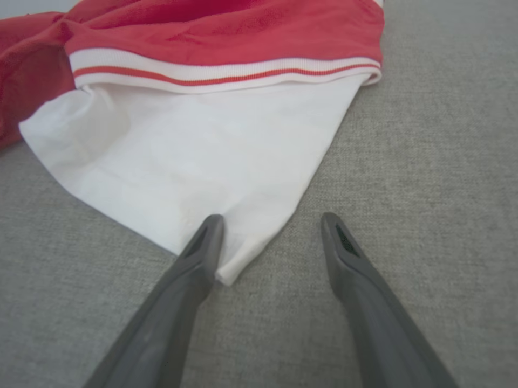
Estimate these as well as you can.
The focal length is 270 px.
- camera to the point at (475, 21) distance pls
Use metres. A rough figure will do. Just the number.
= 0.16
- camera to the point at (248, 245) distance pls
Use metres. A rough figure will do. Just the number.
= 0.10
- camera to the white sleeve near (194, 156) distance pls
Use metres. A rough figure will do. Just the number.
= 0.13
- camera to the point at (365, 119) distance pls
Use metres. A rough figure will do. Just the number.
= 0.12
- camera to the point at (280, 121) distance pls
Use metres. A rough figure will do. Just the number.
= 0.13
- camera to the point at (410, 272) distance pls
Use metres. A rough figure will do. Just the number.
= 0.08
